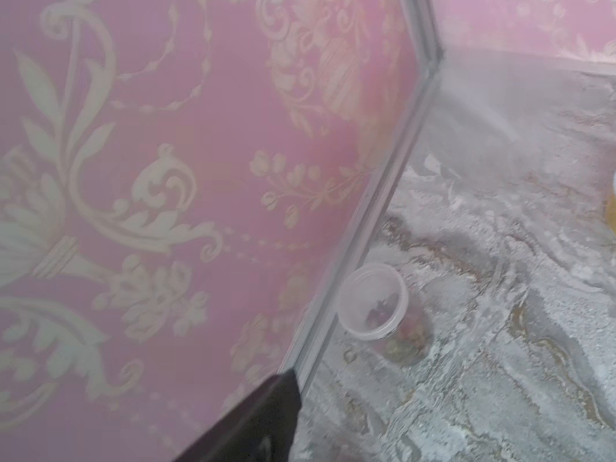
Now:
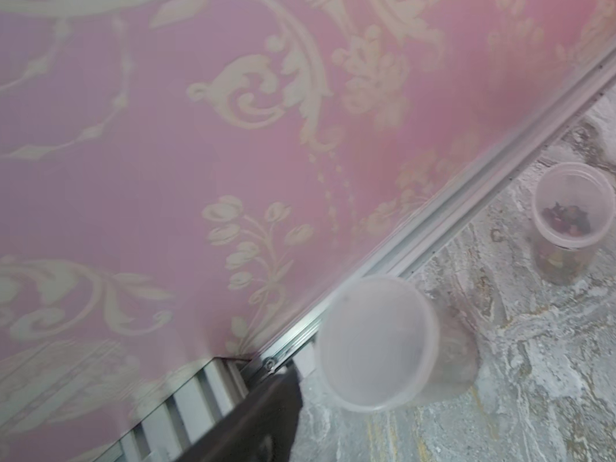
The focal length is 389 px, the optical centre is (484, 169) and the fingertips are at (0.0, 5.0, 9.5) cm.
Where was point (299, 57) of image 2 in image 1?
[52, 327]
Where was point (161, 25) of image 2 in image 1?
out of view
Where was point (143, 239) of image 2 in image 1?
out of view
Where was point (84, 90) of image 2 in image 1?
out of view
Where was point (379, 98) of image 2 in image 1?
[168, 309]
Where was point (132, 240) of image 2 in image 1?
out of view
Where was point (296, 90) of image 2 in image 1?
[62, 356]
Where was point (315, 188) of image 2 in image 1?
[134, 430]
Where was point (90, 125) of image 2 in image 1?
out of view
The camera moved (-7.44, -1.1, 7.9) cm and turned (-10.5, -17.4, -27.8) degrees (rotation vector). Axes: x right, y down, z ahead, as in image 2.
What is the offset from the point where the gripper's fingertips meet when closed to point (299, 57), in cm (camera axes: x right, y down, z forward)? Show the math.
Match in image 1: (52, 327)
Lens distortion: small
With the camera's turn undone = (52, 327) rotated by (10.5, 17.4, 27.8) degrees = (252, 84)
Parallax in x = 252 - 299 = -47 px
Pixels from centre = 252 - 484 = -232 px
Depth = (focal length × move right - pixels from centre × move ahead) / parallax = (389 × (-7.44) - (-232) × 7.9) / (-47) = (-2894.16 - (-1832.8)) / (-47) = -1061.36 / (-47) = 22.6 cm
Right of the camera ≈ -10.8 cm
Down from the camera ≈ -6.1 cm
From the fingertips = (right, down, depth) - fingertips = (-10.8, -6.1, 22.6) - (0.0, 5.0, 9.5) = (-10.8, -11.1, 13.1) cm
Between the fingers? no
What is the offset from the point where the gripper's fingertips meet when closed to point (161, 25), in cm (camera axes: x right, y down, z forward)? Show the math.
Match in image 1: out of view, so can't triangulate
Estimated depth ≈ 17.8 cm
Right of the camera ≈ -14.8 cm
Down from the camera ≈ -6.2 cm
From the fingertips = (right, down, depth) - fingertips = (-14.8, -6.2, 17.8) - (0.0, 5.0, 9.5) = (-14.8, -11.2, 8.3) cm
Between the fingers? no
